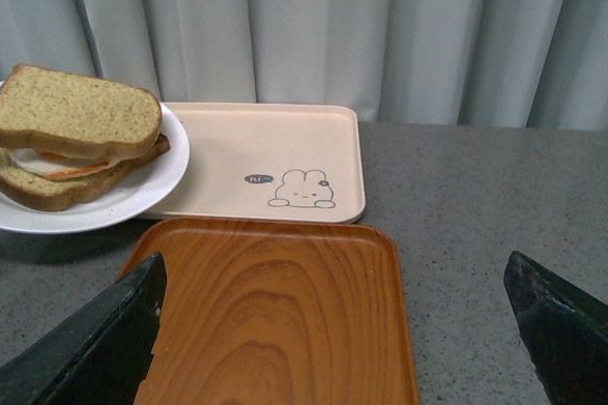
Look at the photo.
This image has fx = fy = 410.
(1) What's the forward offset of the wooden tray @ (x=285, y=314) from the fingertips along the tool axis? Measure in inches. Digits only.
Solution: 5.6
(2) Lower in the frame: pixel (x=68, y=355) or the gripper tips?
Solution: pixel (x=68, y=355)
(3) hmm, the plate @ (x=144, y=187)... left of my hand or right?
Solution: left
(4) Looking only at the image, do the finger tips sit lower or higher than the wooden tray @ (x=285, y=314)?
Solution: higher
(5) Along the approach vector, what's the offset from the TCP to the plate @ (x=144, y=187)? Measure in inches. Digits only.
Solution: 10.6
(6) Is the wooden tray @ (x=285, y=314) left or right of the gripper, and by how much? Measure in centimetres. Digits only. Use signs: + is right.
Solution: -1.5
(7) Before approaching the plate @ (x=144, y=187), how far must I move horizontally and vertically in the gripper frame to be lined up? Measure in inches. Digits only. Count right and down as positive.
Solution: (-6.2, 6.0)
